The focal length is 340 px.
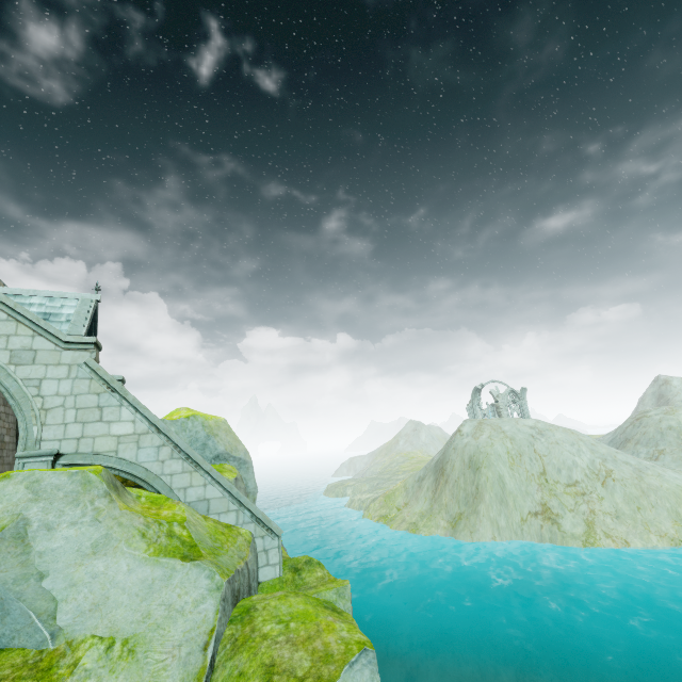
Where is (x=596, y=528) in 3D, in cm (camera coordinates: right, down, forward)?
(1696, 1243, 2266)

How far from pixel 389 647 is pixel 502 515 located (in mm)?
11715

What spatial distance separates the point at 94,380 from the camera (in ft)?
30.0

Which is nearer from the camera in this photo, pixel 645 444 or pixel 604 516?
pixel 604 516

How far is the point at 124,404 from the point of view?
924cm

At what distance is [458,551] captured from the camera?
25266mm

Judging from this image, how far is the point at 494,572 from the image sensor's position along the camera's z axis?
23.2 m

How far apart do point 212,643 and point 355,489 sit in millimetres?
50295

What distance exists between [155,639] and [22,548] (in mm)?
2764

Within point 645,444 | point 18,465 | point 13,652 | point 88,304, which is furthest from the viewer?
point 645,444

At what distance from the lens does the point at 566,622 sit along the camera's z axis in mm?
18312

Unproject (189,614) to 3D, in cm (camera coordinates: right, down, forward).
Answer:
(-266, 479, 598)

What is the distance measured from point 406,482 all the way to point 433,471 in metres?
4.34

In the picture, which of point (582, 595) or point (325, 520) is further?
point (325, 520)

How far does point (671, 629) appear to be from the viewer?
16719mm

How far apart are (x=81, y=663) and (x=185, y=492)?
13.7 ft

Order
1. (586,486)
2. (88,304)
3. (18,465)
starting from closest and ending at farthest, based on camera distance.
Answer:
(18,465) < (88,304) < (586,486)

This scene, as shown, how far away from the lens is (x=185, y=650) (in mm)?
5629

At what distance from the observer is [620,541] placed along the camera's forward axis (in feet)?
70.6

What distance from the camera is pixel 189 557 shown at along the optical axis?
6629 millimetres

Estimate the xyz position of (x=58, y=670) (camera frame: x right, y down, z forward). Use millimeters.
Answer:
(-4158, 4847, 5012)

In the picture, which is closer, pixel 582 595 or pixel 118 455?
pixel 118 455

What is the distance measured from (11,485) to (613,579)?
2768cm
